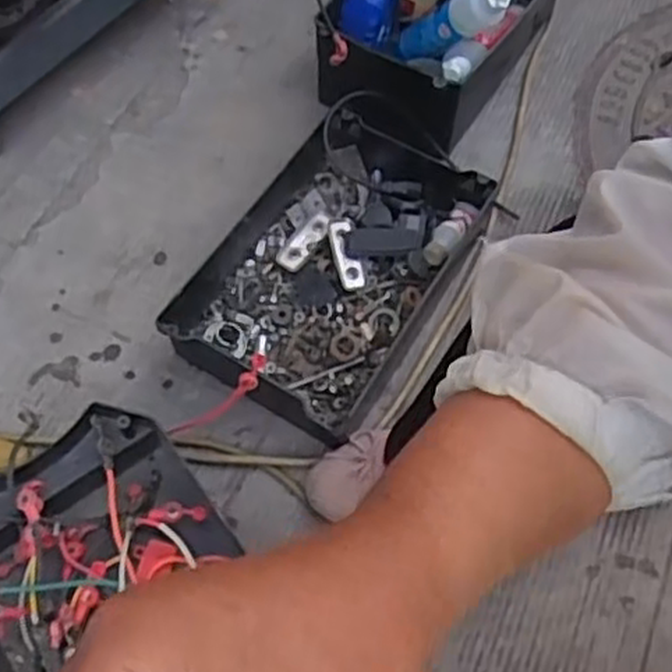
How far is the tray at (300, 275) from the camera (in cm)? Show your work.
Edge pixels: (429, 148), (252, 397)
Actual size ≈ 32.8 cm
Size in pixels = √((429 − 252)² + (397 − 148)²) = 305 px
Focal length ≈ 830 px
Distance from the camera = focal length × actual size / size in pixels = 830 × 32.8 / 305 = 89.3 cm
